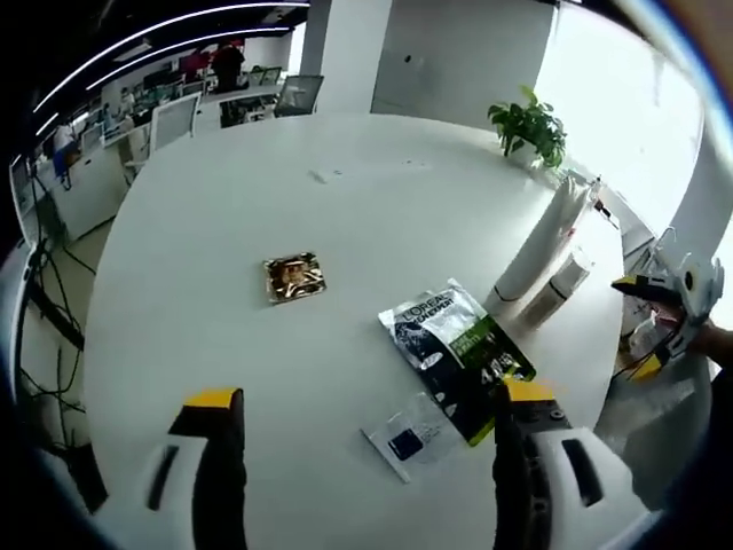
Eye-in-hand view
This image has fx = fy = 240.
Query: So is the green sachet at <458, 350> further from the camera than 300 mm, would you say?
Result: no
Query: Which one is farther, camera-wise: the point at <574, 335> or the point at <239, 367>?
Result: Probably the point at <574, 335>.
Query: What is the Euclidean distance between the point at <321, 397> and the green sachet at <458, 350>?
Result: Roughly 135 mm.
Query: quick q: the point at <373, 274> under 200 mm from the cam?
Result: no
